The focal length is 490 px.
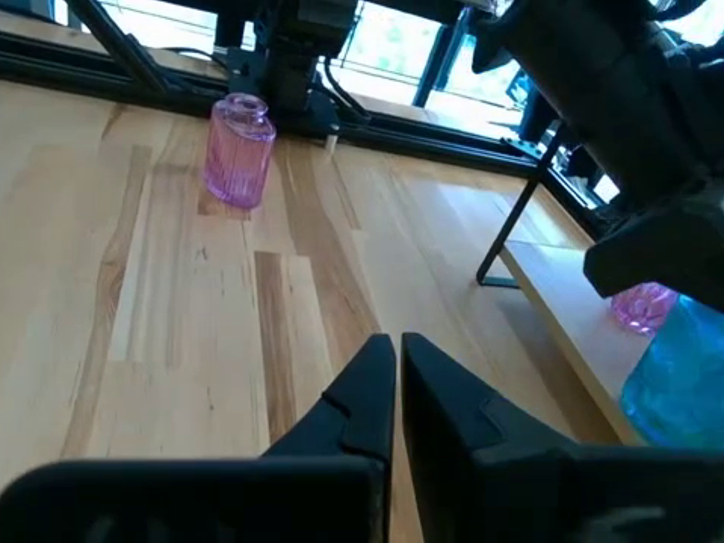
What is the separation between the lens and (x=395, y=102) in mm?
727

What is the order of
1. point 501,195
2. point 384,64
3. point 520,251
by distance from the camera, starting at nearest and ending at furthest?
point 520,251 < point 501,195 < point 384,64

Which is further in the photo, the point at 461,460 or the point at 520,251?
the point at 520,251

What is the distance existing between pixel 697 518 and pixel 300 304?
1.062 ft

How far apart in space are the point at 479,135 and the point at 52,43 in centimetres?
53.0

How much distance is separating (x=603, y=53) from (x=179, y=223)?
0.995ft

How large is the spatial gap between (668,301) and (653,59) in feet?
0.65

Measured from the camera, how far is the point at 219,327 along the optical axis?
31.3 cm

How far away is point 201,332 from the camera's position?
30.5 centimetres

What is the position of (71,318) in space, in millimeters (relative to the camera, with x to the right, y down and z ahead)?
(-170, 27, 282)

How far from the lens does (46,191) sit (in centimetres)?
35.9

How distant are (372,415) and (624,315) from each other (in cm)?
37.1

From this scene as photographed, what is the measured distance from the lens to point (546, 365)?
1.265 ft

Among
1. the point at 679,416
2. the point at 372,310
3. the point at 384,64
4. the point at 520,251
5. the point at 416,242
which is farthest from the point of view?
the point at 384,64

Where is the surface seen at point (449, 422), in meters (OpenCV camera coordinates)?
(0.012, 0.020, 0.067)

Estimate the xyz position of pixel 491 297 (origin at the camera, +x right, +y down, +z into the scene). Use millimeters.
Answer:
(115, 23, 437)

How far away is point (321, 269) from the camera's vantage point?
0.39 metres

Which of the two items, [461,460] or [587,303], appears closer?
[461,460]

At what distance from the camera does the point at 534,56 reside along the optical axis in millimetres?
239

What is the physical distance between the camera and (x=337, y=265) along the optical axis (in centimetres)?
40.3

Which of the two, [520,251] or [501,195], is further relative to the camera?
[501,195]

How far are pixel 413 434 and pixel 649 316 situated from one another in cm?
34.4

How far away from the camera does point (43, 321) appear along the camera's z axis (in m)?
0.27
